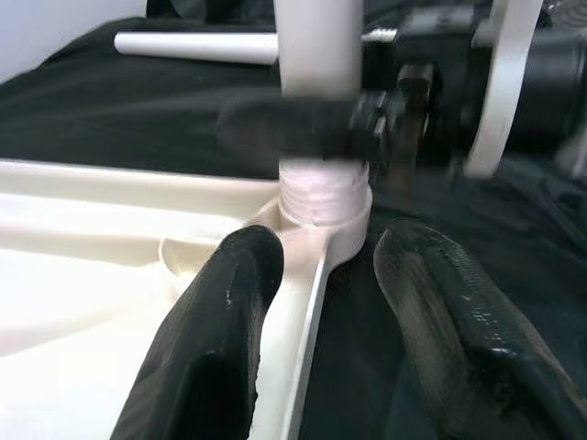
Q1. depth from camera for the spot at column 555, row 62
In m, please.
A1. 0.12m

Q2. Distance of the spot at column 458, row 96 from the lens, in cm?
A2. 13cm

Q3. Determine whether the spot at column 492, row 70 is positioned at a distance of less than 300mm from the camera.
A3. yes

